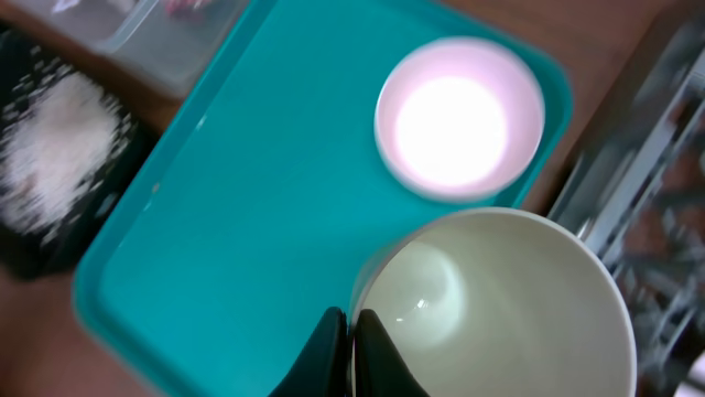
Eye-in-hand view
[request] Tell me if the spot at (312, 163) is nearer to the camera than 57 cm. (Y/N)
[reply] Y
